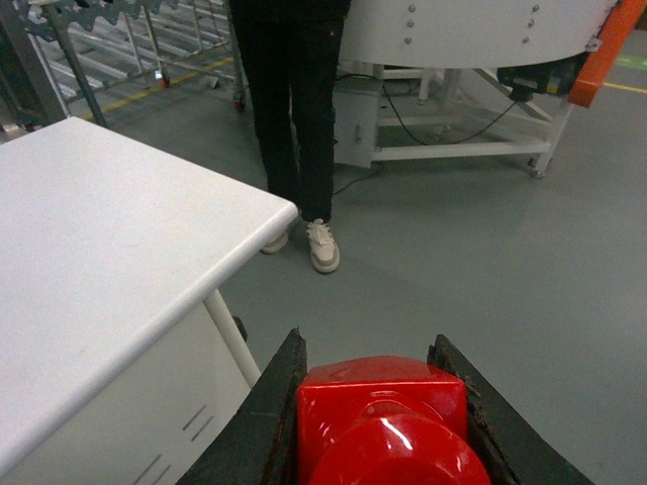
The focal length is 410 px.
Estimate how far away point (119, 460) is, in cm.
55.1
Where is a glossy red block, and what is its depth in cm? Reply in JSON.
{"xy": [382, 419], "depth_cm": 6.4}
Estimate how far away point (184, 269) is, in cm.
42.9
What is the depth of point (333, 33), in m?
1.12
